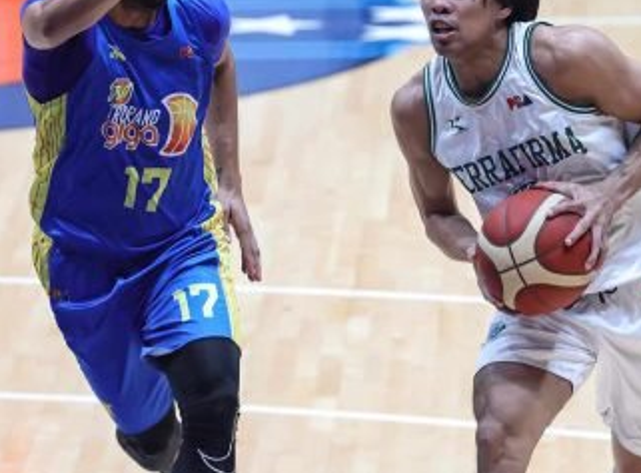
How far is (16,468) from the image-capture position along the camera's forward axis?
602 inches

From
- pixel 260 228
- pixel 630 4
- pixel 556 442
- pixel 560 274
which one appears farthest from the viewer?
pixel 630 4

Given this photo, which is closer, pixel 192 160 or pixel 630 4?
pixel 192 160

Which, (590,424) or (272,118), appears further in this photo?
(272,118)

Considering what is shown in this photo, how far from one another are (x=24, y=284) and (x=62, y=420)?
2.25m

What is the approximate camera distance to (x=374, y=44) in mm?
22710

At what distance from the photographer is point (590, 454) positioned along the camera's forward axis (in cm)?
1529

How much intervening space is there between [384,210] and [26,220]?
1471mm

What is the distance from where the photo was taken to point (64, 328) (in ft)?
42.0

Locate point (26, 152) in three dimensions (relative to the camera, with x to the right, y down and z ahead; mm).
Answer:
(-1292, -369, 20657)

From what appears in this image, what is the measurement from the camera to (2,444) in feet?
51.2

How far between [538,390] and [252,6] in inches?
466

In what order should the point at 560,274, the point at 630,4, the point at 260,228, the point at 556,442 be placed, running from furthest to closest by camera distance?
the point at 630,4 → the point at 260,228 → the point at 556,442 → the point at 560,274

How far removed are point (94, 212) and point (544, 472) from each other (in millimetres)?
2872

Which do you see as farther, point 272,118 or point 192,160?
point 272,118

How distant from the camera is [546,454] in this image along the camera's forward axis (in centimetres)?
1531

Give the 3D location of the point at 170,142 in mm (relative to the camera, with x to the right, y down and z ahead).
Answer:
(-404, -253, 12643)

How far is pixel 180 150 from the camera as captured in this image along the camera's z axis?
41.7 ft

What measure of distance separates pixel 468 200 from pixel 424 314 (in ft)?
7.68

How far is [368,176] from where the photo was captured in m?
19.9

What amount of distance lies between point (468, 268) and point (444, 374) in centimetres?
169

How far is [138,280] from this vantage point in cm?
1266

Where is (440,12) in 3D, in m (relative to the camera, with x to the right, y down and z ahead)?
(0.31, -0.57, 12.03)
